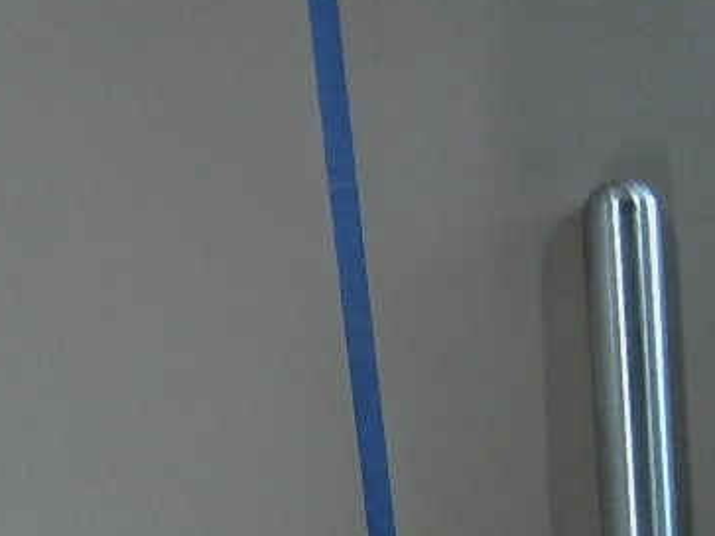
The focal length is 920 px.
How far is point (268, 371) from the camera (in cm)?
32.4
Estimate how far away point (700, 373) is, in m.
0.324
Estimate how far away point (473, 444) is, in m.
0.327
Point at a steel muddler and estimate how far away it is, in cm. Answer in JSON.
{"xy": [643, 499], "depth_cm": 31.0}
